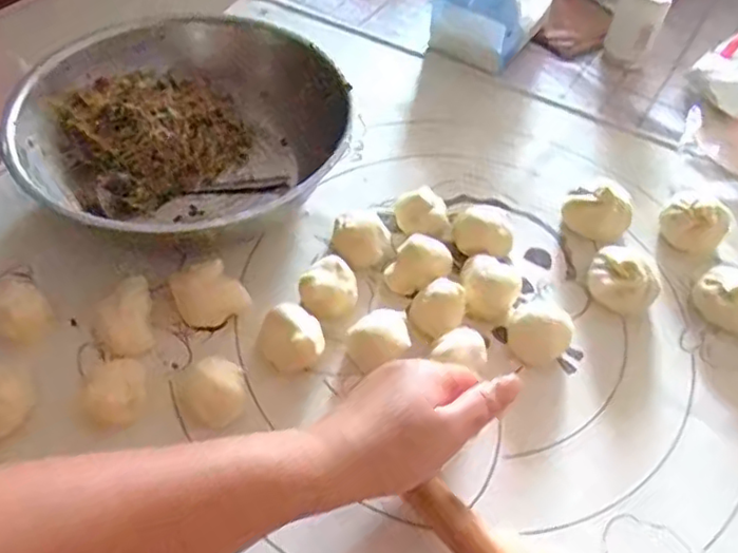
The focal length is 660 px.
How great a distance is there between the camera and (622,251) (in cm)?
51.5

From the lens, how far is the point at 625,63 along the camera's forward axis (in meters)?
0.724

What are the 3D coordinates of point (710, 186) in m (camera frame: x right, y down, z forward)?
(0.314, -0.083, 0.605)

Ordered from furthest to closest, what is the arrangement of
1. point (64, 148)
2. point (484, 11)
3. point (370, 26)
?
point (370, 26), point (484, 11), point (64, 148)

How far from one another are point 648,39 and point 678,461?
0.469 m

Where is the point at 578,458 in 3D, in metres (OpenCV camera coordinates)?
(0.140, 0.122, 0.441)

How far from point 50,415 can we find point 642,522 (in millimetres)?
381

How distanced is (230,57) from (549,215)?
32.1 cm

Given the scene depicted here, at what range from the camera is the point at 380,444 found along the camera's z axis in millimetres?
328

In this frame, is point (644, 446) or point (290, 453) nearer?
point (290, 453)

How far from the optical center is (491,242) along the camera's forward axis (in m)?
0.535

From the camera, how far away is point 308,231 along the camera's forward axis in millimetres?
549

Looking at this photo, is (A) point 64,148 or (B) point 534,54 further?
(B) point 534,54

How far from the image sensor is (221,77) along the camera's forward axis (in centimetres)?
60.1

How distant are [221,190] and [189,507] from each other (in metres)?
0.333

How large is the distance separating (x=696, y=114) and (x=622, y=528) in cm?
44.7

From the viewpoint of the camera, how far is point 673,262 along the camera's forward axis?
542mm

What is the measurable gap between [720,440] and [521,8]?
46.3cm

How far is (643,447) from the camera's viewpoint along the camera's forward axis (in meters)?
0.446

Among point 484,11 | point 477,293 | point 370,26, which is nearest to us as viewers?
point 477,293

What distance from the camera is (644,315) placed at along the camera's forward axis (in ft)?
1.663

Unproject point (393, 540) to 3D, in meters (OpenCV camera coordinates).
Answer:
(0.015, 0.161, 0.400)
